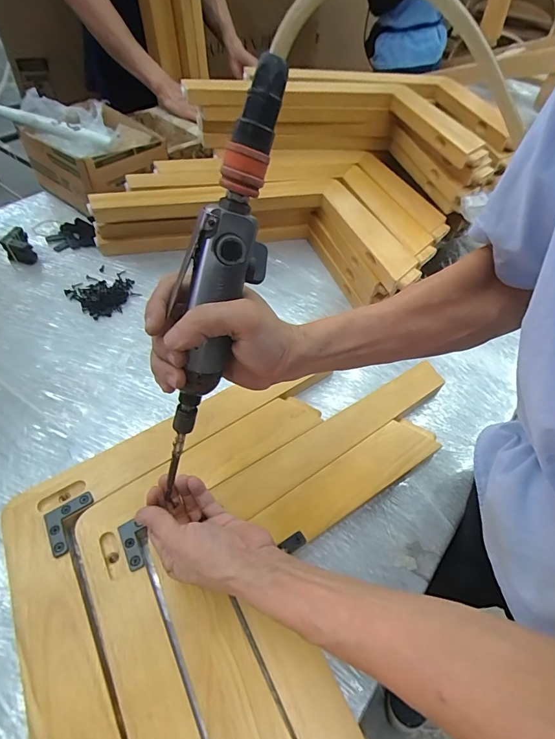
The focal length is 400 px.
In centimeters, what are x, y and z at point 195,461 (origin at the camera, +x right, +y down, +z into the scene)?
(-9.6, 10.8, 47.0)

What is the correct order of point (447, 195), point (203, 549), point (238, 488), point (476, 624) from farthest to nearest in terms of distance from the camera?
point (447, 195) > point (238, 488) > point (203, 549) > point (476, 624)

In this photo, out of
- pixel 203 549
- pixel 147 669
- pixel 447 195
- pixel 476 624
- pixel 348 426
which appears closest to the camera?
pixel 476 624

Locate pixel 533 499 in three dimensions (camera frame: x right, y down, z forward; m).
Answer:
(0.239, 0.121, 0.373)

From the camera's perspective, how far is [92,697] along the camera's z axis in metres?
0.34

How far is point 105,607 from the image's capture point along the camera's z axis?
380 mm

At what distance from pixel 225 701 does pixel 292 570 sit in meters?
0.15

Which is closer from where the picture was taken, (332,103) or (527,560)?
(527,560)

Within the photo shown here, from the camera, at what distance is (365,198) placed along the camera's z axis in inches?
28.98

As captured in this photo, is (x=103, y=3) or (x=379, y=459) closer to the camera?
(x=379, y=459)

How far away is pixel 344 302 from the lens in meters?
0.70

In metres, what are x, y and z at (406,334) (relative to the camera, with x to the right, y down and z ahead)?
(0.108, -0.030, 0.333)

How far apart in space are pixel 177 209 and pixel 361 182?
0.36m

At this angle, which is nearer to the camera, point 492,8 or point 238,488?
point 238,488

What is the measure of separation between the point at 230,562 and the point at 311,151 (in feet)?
2.52

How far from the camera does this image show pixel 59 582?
0.39 meters

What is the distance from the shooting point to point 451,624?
25.1cm

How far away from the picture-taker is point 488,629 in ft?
0.80

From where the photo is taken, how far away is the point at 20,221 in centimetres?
76.3

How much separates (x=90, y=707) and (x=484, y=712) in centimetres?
30.8

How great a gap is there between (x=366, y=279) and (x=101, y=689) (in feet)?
1.94

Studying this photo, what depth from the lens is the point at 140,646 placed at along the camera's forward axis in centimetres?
36.0

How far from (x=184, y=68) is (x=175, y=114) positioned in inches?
23.43
